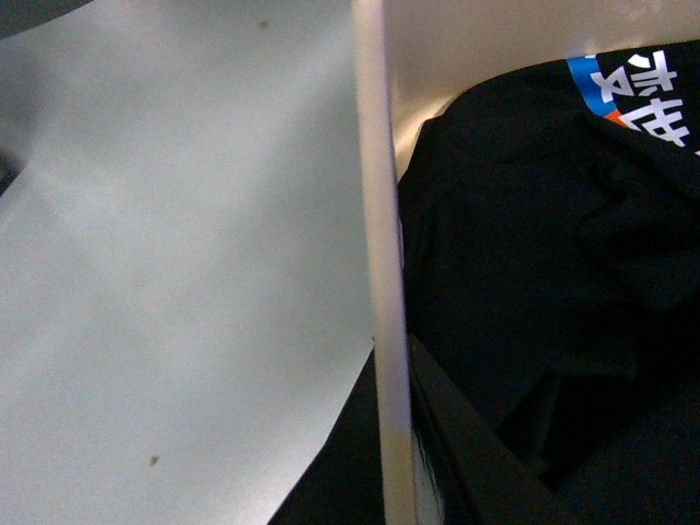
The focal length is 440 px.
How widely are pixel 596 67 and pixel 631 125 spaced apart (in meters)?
0.033

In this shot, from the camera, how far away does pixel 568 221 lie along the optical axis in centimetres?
21.2

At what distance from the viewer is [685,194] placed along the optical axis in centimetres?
20.1

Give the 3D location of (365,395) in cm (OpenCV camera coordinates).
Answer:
(0.3, 2.2, 7.5)

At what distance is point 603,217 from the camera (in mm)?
207

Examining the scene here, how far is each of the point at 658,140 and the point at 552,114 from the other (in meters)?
0.050

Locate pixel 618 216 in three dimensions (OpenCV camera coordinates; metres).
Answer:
(0.127, -0.025, 0.205)

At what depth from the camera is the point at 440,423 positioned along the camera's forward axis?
71 millimetres

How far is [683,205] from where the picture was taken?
0.666ft

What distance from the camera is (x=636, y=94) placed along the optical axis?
8.17 inches

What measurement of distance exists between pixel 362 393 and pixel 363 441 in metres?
0.010

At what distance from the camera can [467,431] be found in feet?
0.231

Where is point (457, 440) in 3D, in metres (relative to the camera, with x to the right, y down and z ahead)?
(0.017, 0.027, 0.068)

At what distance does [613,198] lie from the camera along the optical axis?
8.32 inches

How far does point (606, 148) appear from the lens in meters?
0.213
